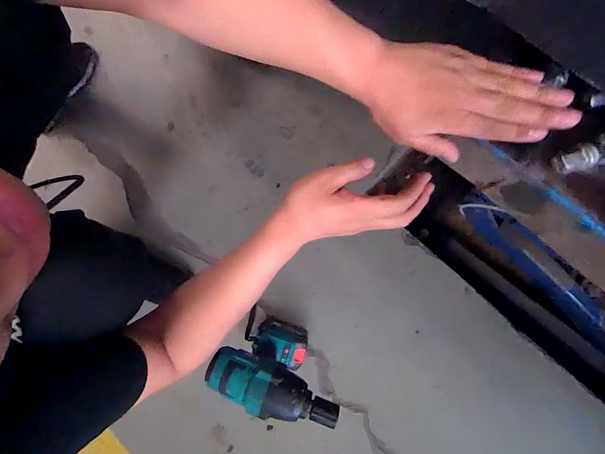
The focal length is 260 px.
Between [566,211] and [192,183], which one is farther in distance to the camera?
[192,183]

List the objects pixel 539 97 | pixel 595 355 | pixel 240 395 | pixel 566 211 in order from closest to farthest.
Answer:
pixel 539 97
pixel 566 211
pixel 240 395
pixel 595 355

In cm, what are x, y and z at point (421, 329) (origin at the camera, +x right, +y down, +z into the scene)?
(27.9, 24.1, 62.4)

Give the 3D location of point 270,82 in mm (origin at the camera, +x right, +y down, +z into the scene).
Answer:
(-90, -412, 753)

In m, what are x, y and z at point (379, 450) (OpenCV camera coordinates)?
(0.178, 0.516, 0.612)

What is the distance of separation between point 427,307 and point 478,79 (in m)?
0.518

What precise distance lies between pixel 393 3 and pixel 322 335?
0.679 meters

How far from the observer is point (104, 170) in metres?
0.732

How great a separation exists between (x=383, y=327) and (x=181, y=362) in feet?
1.587

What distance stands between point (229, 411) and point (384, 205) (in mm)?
670

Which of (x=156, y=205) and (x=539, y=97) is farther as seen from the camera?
(x=156, y=205)

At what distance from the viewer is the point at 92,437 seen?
26.1 cm

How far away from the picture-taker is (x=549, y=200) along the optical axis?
1.012 feet

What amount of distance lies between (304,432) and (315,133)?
76.6cm

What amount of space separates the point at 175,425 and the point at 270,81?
929 millimetres

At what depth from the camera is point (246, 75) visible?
765 millimetres

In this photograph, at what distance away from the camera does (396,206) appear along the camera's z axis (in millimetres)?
292

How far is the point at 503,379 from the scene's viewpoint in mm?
611

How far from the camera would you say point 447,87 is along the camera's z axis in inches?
10.65

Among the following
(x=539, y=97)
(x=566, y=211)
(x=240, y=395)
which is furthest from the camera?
(x=240, y=395)

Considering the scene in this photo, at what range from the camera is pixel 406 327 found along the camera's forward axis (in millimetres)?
635

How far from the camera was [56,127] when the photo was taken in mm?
719

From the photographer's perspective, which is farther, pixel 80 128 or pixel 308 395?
pixel 80 128
